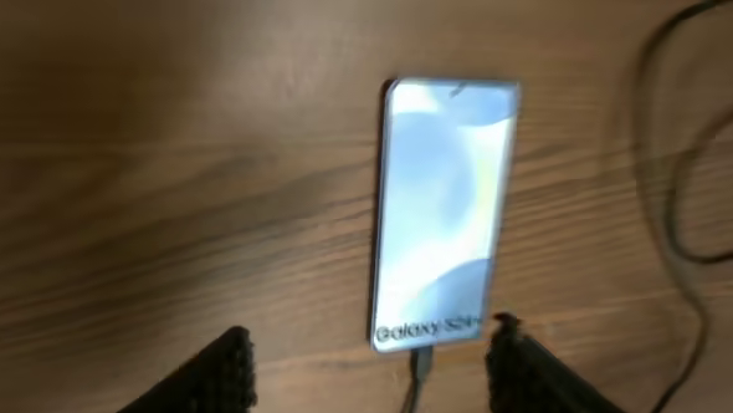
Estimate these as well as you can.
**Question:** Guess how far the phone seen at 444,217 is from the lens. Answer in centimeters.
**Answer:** The camera is 22.4 cm from the phone seen at 444,217.

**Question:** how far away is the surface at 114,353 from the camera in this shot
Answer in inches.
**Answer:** Roughly 7.7 in from the viewpoint.

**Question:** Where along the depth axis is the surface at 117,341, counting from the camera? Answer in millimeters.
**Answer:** Maybe 195 mm.

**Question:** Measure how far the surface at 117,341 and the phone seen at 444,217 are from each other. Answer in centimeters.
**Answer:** Just about 17.9 cm.

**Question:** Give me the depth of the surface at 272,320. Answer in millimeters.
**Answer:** The depth is 219 mm.

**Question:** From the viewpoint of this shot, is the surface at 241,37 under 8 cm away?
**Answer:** no

